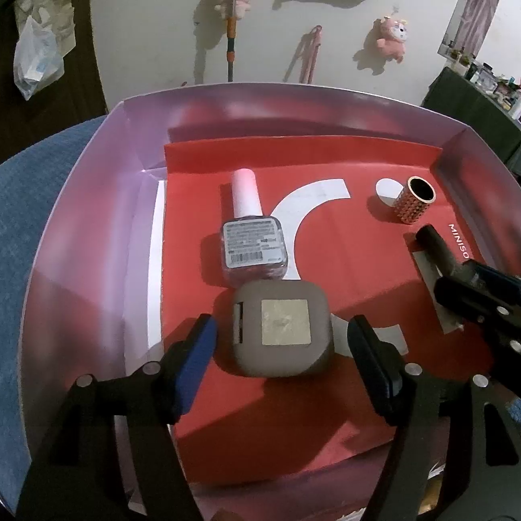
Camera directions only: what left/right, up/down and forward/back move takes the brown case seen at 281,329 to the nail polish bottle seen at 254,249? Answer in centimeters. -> left 1.4, up 3.7 and forward 1.9
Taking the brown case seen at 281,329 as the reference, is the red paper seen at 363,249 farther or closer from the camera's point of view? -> farther
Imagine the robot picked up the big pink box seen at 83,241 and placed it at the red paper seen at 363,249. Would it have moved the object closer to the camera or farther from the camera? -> farther
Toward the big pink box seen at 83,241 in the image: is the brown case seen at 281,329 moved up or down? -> up
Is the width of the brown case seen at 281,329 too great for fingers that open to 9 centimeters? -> no
